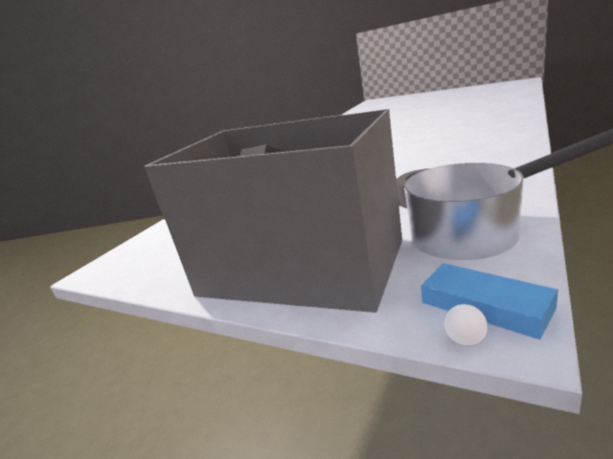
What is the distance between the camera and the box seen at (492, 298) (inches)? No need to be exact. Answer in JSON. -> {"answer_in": 17}
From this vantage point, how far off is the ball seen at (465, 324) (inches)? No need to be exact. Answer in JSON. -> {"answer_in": 16}
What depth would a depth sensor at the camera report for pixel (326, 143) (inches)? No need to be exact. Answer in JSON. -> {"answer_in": 25}
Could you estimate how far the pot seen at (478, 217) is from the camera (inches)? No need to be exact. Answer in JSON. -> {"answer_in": 21}
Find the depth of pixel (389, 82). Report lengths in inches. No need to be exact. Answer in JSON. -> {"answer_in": 84}
